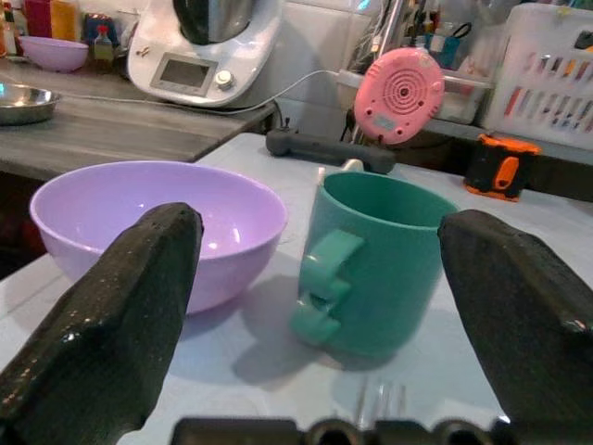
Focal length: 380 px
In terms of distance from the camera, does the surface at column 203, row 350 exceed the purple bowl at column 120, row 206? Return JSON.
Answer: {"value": false}
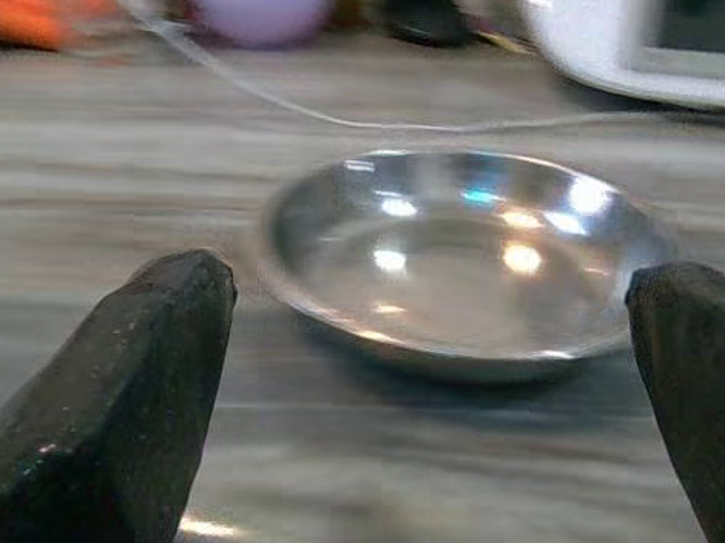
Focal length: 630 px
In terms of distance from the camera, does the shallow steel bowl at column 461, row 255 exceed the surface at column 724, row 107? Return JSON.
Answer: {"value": false}
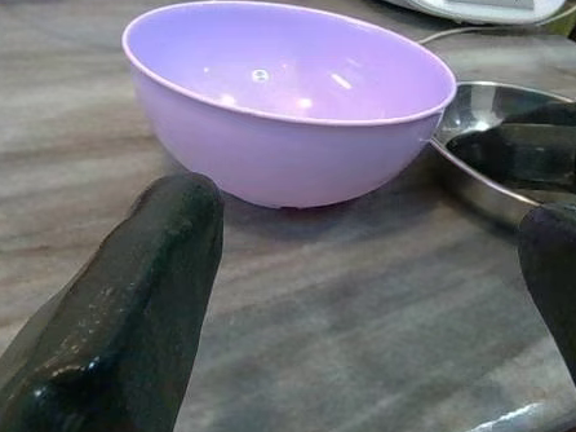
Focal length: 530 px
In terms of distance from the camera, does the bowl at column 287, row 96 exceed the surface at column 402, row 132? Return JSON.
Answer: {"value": true}
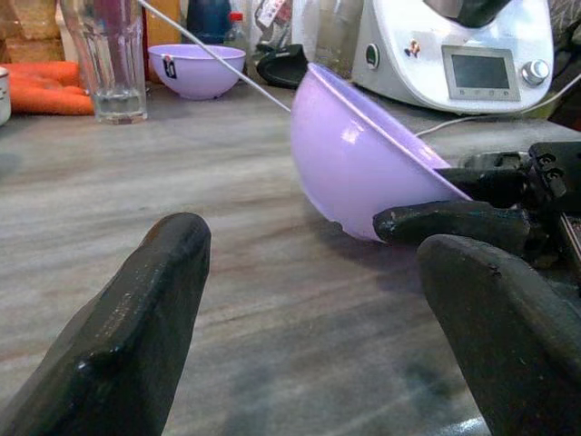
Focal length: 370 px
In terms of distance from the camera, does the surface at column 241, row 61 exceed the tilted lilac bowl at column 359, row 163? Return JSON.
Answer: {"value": true}
